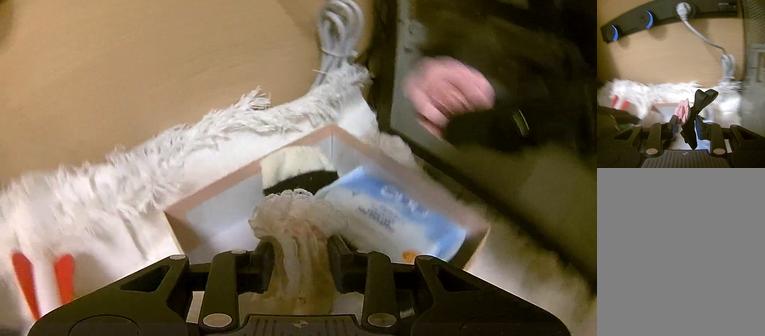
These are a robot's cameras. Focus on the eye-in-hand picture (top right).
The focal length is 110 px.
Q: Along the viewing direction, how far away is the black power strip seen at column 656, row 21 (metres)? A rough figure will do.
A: 0.30 m
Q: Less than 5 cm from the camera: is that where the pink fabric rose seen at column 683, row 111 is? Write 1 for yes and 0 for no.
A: 0
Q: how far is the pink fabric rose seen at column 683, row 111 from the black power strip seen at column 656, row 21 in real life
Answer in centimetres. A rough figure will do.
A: 29 cm
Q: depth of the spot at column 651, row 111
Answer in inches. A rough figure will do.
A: 14 in
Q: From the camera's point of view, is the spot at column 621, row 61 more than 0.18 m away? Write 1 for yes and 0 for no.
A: 1
